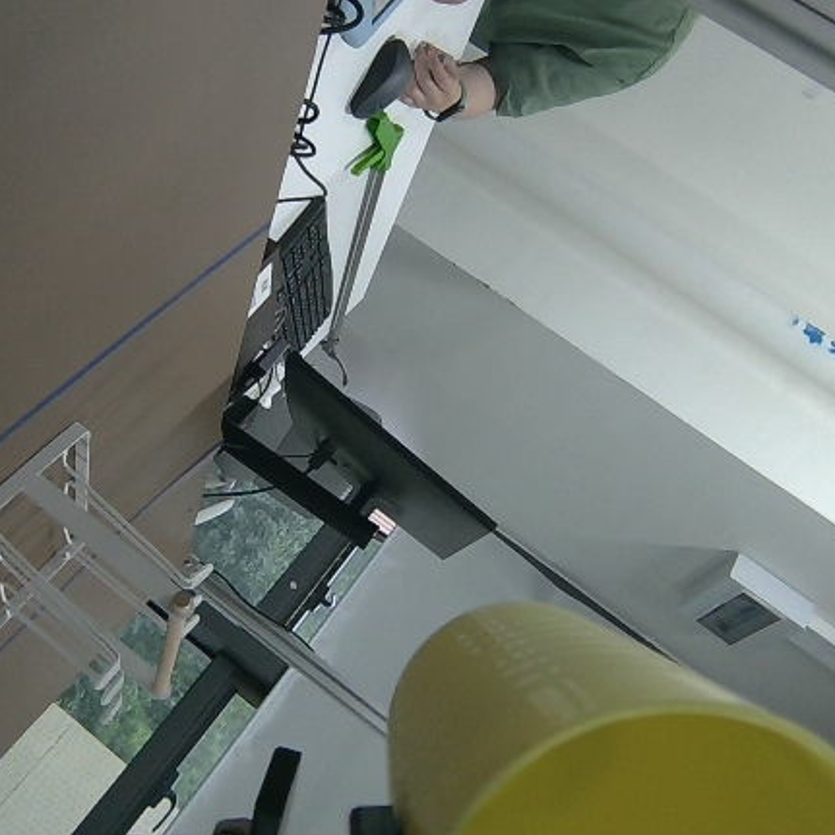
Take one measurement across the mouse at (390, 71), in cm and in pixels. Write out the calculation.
Physical span ≈ 10.2 cm
Edge pixels: (362, 118), (406, 45)
Span in pixels = √((406 − 362)² + (118 − 45)²) = 85 px
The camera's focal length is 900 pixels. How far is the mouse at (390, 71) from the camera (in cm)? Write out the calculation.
Distance from the camera = focal length × physical span ÷ span in pixels = 900 × 10.2 ÷ 85 = 108.0 cm
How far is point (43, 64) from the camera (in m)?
0.441
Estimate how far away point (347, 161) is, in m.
1.254
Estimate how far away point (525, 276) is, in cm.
247.9
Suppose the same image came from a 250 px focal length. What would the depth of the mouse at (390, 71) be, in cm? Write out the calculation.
Distance from the camera = focal length × physical span ÷ span in pixels = 250 × 10.2 ÷ 85 = 30.0 cm
